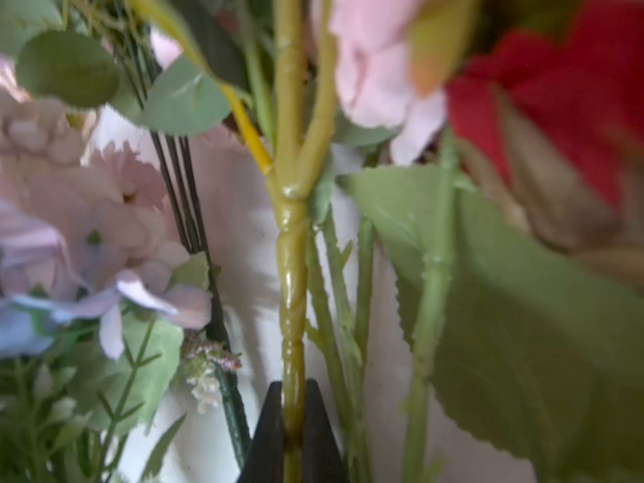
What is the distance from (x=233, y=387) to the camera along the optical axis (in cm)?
10.1

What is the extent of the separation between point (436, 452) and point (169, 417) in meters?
0.125

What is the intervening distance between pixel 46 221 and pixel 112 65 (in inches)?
4.21

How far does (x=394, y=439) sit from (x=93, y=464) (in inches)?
3.90

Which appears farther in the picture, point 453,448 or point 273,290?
point 273,290

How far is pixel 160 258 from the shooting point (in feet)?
0.305

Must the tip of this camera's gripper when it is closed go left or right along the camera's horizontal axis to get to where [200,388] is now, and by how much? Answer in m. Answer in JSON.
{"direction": "left", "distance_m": 0.031}

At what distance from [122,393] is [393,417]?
92 mm

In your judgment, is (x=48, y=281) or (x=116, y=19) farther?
(x=116, y=19)

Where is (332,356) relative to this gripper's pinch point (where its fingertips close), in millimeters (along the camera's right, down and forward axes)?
(14, -13, 0)

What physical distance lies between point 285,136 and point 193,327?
0.062 m

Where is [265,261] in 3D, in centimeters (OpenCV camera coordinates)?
(-2.8, 0.9, 12.6)

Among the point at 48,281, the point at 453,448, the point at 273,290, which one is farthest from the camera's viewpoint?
the point at 273,290

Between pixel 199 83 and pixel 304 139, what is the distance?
4.3 cm

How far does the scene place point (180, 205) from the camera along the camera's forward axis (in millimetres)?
119

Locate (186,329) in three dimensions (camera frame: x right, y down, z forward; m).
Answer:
(-0.047, 0.028, 0.088)

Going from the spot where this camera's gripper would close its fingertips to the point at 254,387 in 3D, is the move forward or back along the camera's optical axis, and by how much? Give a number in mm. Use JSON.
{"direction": "forward", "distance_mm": 23}

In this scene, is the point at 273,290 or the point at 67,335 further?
the point at 273,290

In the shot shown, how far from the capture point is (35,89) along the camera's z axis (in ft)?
0.345

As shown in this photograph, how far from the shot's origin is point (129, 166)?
0.367 feet

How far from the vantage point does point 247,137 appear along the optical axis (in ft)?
0.260

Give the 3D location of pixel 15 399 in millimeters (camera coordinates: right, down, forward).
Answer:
(-81, 39, 63)

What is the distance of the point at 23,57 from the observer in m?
0.101

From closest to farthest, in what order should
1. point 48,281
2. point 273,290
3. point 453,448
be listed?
point 48,281 → point 453,448 → point 273,290

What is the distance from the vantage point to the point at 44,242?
6.1 cm

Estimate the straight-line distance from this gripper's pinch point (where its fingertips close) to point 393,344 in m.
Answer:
0.040

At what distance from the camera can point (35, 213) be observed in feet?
0.206
